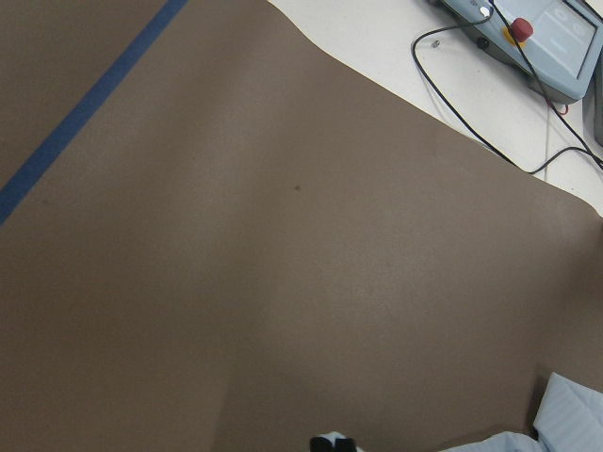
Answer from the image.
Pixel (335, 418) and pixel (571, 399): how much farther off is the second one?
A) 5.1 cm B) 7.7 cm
A
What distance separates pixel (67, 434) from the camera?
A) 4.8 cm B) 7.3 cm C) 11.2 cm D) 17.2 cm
D
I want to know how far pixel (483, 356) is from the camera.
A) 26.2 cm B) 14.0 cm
A
